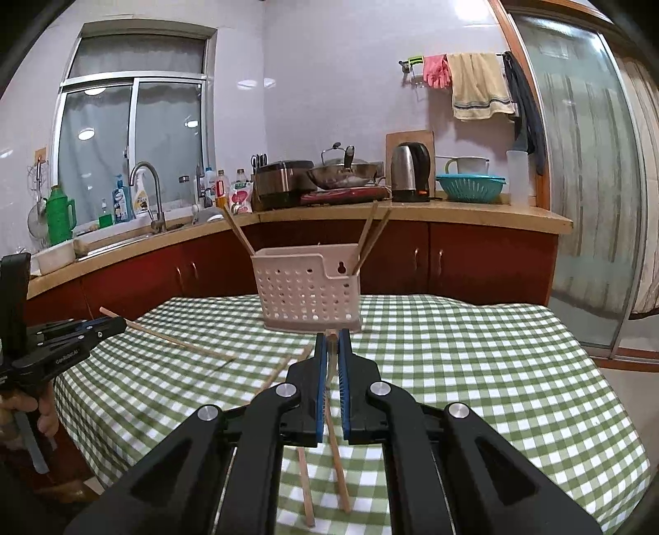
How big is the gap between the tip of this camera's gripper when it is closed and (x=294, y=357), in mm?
269

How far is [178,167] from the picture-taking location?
1321mm

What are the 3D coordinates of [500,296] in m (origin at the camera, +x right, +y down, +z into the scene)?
(0.460, 0.054, 0.579)

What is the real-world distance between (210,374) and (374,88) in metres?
1.457

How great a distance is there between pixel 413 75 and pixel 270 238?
3.614 ft

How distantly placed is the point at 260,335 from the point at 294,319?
7.4 centimetres

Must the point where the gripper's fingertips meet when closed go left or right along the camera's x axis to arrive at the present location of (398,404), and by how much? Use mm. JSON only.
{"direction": "right", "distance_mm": 18}

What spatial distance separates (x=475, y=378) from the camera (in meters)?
0.279

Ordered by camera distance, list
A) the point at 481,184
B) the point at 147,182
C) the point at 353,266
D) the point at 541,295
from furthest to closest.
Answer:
the point at 147,182 → the point at 481,184 → the point at 541,295 → the point at 353,266

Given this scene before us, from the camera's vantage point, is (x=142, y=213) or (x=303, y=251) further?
(x=142, y=213)

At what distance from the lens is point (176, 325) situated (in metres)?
0.496

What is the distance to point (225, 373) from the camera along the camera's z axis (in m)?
0.341

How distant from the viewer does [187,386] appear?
30.6 centimetres

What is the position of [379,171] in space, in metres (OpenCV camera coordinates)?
(0.244, -0.544, 1.210)

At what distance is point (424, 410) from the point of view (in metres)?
0.066

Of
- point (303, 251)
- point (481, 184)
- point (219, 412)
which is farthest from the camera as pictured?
point (481, 184)

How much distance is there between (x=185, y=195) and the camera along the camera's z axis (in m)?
1.368

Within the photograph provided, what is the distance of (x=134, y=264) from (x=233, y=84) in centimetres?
149.4

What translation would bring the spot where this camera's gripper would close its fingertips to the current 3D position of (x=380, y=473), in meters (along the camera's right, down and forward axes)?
(0.044, 0.145, 0.049)

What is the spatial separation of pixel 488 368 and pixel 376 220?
543mm

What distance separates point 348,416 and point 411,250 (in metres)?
0.686

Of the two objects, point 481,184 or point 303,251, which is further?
point 481,184

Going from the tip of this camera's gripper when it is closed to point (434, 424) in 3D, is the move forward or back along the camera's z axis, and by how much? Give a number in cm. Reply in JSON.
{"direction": "back", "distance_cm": 6.9}

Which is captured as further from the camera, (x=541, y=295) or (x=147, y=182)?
(x=147, y=182)

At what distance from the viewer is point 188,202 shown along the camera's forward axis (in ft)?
4.525

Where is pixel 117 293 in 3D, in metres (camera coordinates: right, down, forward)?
(-0.689, 0.052, 0.591)

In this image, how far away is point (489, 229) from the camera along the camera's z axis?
54.7 cm
